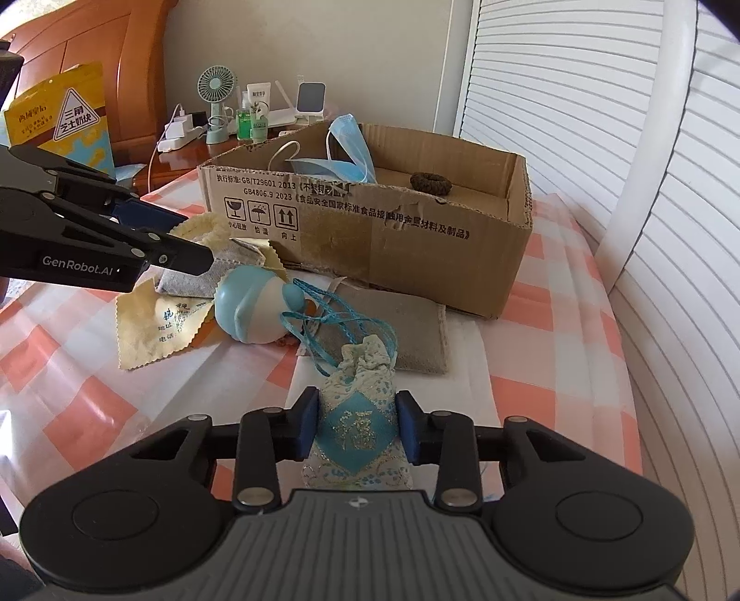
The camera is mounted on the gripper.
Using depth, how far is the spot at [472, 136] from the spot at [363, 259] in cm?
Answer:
Measured point to point, the spot at [472, 136] and the spot at [363, 259] are 79 cm apart.
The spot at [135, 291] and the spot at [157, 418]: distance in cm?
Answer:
Measured in 3D, the distance from the spot at [135, 291] to the spot at [157, 418] is 12 cm.
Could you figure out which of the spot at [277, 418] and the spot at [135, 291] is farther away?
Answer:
Comparing the spot at [277, 418] with the spot at [135, 291], the object at greater depth is the spot at [135, 291].
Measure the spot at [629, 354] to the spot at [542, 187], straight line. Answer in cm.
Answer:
A string stretched from the spot at [629, 354] to the spot at [542, 187] would measure 35 cm.
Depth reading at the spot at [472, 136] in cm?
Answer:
The z-distance from the camera to the spot at [472, 136] is 81 cm.
